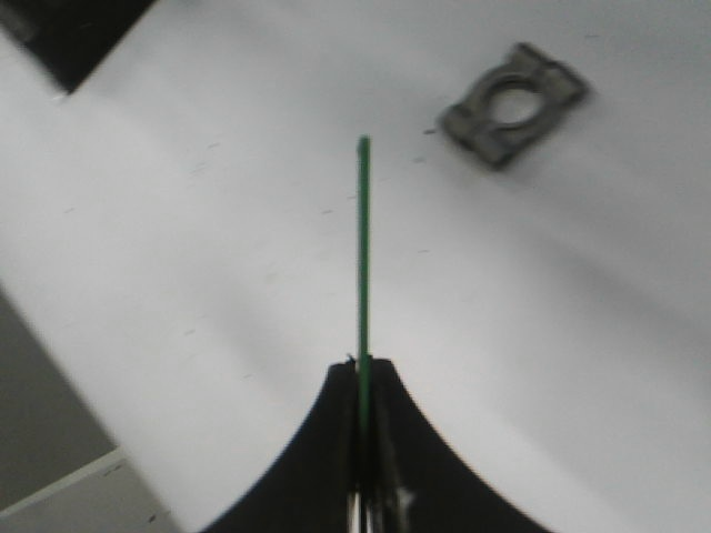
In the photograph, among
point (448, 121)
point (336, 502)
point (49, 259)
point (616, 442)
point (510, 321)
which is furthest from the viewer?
point (49, 259)

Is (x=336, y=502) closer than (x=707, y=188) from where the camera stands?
Yes

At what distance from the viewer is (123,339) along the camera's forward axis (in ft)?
0.949

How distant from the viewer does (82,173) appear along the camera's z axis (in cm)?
33.0

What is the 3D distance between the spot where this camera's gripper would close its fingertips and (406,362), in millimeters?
130

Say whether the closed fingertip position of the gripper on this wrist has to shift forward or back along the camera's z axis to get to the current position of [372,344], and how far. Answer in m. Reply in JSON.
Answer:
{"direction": "forward", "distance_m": 0.133}

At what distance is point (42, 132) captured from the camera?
0.351 metres

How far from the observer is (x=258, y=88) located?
1.016 ft

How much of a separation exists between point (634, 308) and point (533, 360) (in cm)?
4.5

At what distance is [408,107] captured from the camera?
278mm

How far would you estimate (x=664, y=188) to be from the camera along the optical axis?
23.2 cm

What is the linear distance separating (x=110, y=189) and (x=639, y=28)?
0.288 meters

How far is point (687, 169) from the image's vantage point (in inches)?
9.11

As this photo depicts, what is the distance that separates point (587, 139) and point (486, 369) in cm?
11.2

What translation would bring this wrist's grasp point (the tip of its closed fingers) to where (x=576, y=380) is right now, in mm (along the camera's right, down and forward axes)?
(87, 19, 106)

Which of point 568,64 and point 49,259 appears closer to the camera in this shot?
point 568,64

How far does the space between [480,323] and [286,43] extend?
19.1cm

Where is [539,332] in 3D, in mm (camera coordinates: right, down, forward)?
(79, 33, 231)

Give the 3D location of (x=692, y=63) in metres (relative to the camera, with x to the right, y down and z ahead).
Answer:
(0.150, -0.084, 0.242)

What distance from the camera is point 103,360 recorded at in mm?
289

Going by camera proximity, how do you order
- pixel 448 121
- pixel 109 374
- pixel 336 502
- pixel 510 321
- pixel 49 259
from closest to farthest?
1. pixel 336 502
2. pixel 510 321
3. pixel 448 121
4. pixel 109 374
5. pixel 49 259

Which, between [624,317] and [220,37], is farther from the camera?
[220,37]

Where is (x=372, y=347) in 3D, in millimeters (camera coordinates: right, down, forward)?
(9, 42, 249)

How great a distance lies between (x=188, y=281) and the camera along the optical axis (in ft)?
0.944

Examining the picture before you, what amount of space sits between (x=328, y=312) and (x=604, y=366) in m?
0.120

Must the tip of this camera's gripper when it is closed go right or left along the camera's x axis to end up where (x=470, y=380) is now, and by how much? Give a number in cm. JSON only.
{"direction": "right", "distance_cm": 4.7}

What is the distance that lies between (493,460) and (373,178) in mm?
139
